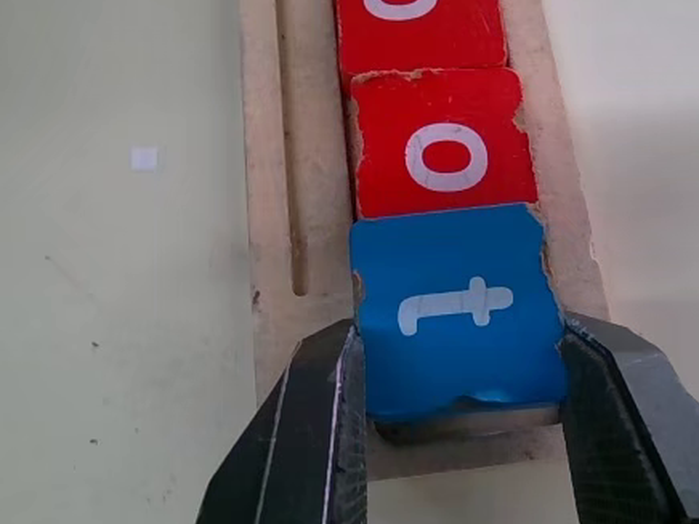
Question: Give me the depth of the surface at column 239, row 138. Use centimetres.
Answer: The estimated depth of the surface at column 239, row 138 from the camera is 12.7 centimeters.

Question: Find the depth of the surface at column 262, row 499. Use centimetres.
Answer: The picture puts the surface at column 262, row 499 at a depth of 6.1 centimeters.

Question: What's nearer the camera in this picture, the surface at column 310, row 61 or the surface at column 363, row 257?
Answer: Checking the surface at column 310, row 61 against the surface at column 363, row 257, the one with less depth is the surface at column 363, row 257.

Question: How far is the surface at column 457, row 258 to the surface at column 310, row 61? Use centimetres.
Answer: Measured in 3D, the distance from the surface at column 457, row 258 to the surface at column 310, row 61 is 5.4 centimeters.

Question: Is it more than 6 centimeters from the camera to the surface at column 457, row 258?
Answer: Yes.

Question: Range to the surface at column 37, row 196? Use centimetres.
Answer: The surface at column 37, row 196 appears at a camera distance of 12.7 centimeters.

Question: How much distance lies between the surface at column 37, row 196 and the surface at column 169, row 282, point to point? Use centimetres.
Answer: A string stretched from the surface at column 37, row 196 to the surface at column 169, row 282 would measure 3.2 centimeters.

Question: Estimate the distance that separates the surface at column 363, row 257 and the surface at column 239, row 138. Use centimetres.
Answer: The distance separating the surface at column 363, row 257 and the surface at column 239, row 138 is roughly 4.4 centimeters.

